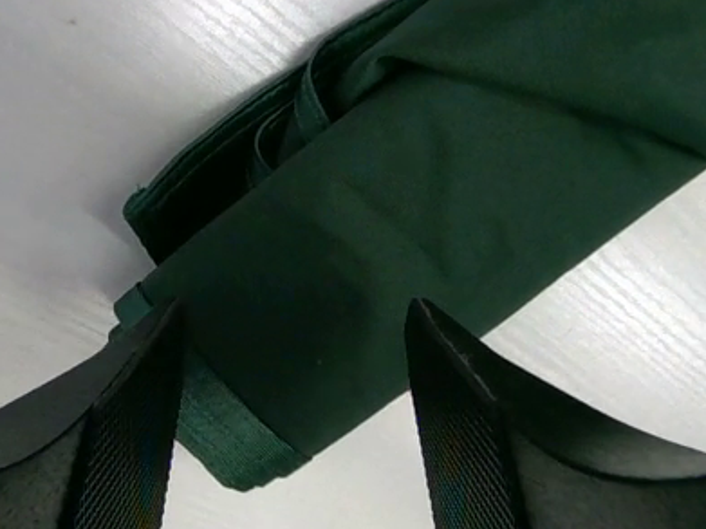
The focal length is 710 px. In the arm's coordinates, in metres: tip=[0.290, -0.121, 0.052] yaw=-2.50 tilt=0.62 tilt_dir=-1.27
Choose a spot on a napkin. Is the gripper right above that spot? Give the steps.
Napkin: pixel (492, 139)
Going straight down, the gripper lands at: (282, 297)
Gap right in the picture ≈ 0.050 m
Gap up in the picture ≈ 0.034 m
Picture right, in the arm's axes = (cos(yaw), sin(yaw)) = (cos(-2.50), sin(-2.50)) = (-0.801, -0.598)
Picture up, in the arm's axes = (-sin(yaw), cos(yaw)) = (0.598, -0.801)
Move = gap right × picture right + gap up × picture up = 0.050 × (-0.801, -0.598) + 0.034 × (0.598, -0.801) = (-0.020, -0.057) m
Target = tip + move = (0.290, -0.121) + (-0.020, -0.057) = (0.270, -0.178) m
Distance to move = √((-0.020)² + (-0.057)²) = 0.060 m
Lined up (within 0.02 m)? 0.060 ≥ 0.02, so no
